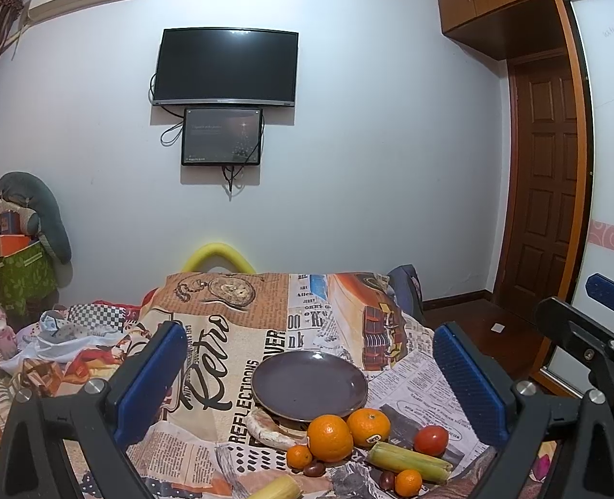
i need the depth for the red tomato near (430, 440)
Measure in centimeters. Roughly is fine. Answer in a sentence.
From where the picture was taken, the red tomato near (430, 440) is about 31 centimeters away.

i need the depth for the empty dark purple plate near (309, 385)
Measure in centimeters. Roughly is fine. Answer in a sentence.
From where the picture was taken, the empty dark purple plate near (309, 385) is about 47 centimeters away.

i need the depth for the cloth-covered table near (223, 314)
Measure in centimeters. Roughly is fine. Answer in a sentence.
From where the picture was taken, the cloth-covered table near (223, 314) is about 65 centimeters away.

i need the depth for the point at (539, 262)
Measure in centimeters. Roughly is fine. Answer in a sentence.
From where the picture was taken, the point at (539, 262) is about 165 centimeters away.

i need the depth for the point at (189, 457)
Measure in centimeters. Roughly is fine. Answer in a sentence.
From where the picture was taken, the point at (189, 457) is about 29 centimeters away.

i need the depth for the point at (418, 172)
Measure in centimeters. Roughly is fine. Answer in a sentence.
From where the picture was taken, the point at (418, 172) is about 172 centimeters away.

